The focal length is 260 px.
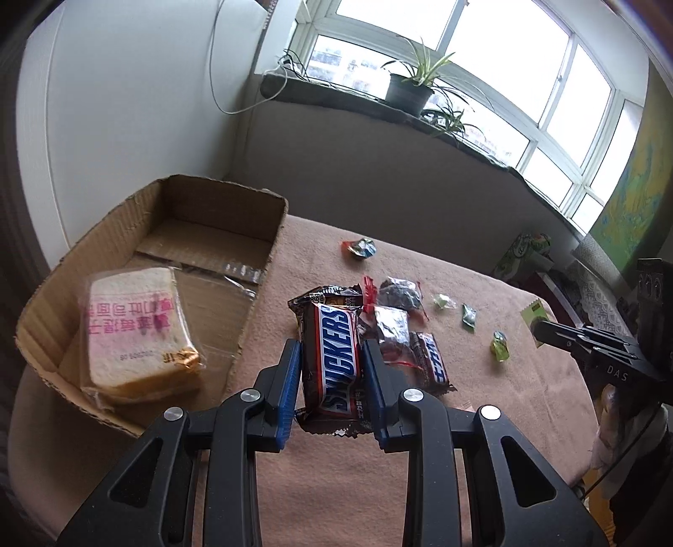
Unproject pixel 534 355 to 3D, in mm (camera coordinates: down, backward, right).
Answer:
(124, -316, 332)

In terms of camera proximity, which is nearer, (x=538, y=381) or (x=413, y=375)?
(x=413, y=375)

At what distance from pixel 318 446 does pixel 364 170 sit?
2.392 ft

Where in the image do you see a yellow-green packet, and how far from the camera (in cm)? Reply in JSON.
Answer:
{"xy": [533, 314], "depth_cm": 18.5}

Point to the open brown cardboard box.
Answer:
(269, 236)

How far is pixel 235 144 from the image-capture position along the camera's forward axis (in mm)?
661

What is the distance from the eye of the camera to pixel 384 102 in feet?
2.155

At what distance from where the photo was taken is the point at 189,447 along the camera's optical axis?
0.058 m

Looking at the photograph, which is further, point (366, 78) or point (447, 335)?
point (366, 78)

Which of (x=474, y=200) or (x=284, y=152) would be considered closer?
(x=284, y=152)

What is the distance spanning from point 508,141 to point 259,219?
179.8 centimetres

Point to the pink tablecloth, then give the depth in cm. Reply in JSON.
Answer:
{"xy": [320, 484], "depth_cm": 13.8}

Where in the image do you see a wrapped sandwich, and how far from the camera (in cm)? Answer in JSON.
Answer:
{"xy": [135, 328], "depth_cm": 13.5}

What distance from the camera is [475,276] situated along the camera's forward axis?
1.385 feet

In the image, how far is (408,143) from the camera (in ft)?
2.169

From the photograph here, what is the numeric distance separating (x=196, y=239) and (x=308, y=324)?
219mm

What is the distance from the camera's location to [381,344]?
0.710 feet

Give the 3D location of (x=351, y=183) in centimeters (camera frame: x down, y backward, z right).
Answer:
(-29.6, -75.5, 6.0)

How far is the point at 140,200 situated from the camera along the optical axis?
0.217 meters

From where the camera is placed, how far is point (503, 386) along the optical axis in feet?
0.834

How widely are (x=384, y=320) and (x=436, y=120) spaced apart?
28.59 inches
